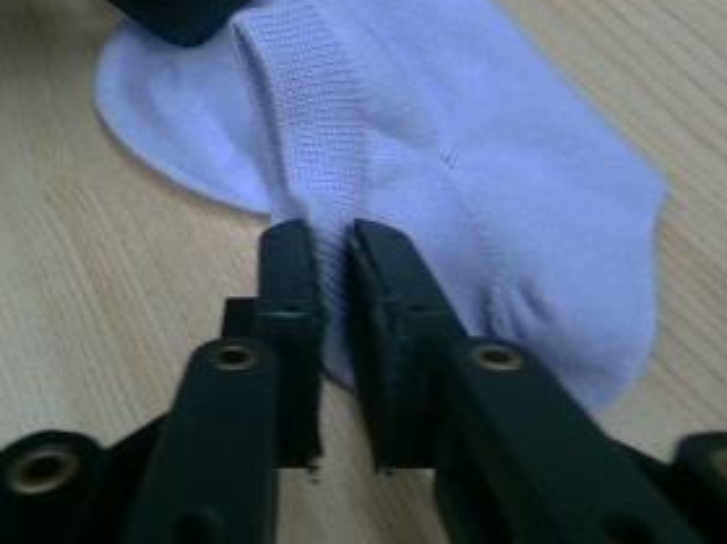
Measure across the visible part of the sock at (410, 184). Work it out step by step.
Real size ≈ 8.1 cm
Endpoints: (245, 10), (612, 397)
Apparent size = √((612 − 245)² + (397 − 10)²) = 533 px
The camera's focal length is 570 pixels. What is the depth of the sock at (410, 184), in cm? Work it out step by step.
Depth = focal length × real size / apparent size = 570 × 8.1 / 533 = 8.7 cm
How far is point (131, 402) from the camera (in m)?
0.110
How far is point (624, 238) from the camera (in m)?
0.089
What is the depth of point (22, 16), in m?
0.163
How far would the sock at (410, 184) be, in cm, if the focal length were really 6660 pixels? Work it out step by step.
Depth = focal length × real size / apparent size = 6660 × 8.1 / 533 = 101.2 cm
